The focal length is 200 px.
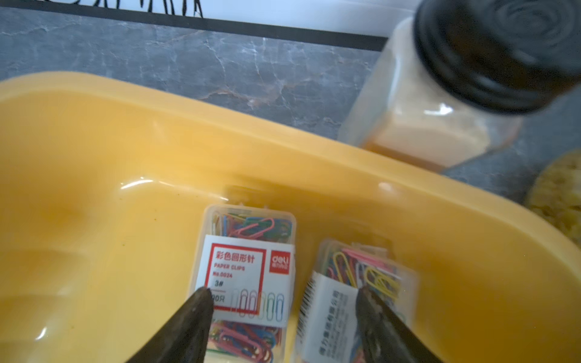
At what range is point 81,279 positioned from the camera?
11.7 centimetres

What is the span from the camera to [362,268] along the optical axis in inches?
4.17

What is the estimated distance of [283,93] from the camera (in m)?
0.162

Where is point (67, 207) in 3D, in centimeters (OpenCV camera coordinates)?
(-11.5, 1.3, 10.8)

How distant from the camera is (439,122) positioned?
0.064 meters

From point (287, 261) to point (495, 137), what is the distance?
0.306ft

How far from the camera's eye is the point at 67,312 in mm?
114

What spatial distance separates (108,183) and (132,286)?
5.9 cm

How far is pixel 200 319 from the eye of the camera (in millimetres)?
82

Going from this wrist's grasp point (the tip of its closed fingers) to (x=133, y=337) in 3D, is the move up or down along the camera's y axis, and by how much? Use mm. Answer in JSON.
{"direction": "down", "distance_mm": 31}

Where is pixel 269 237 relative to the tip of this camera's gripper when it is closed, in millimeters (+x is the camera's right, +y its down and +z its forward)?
(-8, -23, 13)

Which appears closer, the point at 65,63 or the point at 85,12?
the point at 65,63

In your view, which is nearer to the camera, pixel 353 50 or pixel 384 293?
pixel 384 293

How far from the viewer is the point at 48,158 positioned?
0.088 m

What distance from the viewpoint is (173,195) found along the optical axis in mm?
130

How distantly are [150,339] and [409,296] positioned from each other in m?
0.116

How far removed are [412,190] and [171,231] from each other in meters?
0.130

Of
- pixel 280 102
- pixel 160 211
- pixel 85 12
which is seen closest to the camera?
pixel 160 211

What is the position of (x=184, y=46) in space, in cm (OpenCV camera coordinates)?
(-8.5, -10.7, 17.3)

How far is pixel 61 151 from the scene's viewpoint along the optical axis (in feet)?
0.296

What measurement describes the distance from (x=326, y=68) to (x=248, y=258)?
5.91 inches

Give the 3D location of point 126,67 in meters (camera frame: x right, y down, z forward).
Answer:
(-0.129, -0.087, 0.166)

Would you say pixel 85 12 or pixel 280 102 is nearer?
pixel 280 102

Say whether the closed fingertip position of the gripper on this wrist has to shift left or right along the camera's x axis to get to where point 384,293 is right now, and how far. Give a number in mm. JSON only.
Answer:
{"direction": "right", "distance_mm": 51}

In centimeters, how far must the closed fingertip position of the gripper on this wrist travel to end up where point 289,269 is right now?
1.2

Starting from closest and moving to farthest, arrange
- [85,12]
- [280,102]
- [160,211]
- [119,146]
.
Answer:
[119,146] < [160,211] < [280,102] < [85,12]

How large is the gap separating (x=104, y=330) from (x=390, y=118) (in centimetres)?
17.4
